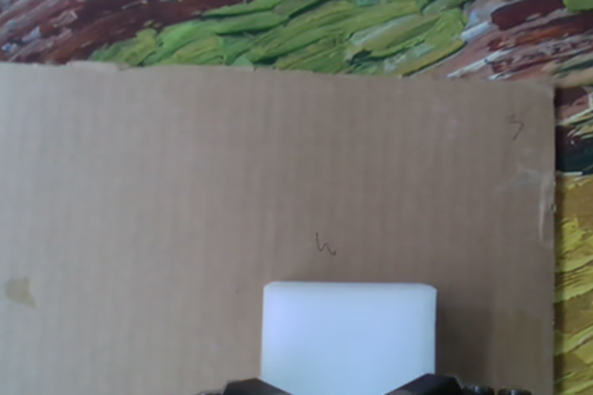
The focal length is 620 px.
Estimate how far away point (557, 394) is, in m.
0.28
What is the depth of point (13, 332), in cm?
28.0
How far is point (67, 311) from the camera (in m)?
0.28
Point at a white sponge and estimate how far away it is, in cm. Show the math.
Pixel: (346, 330)
Edges: (263, 343), (434, 346)
Span in pixels = sqrt((434 - 263)^2 + (346 - 343)^2) = 171 px
Real span: about 6.9 cm
Depth = focal length * real span / span in pixels = 620 * 6.9 / 171 = 25.0 cm
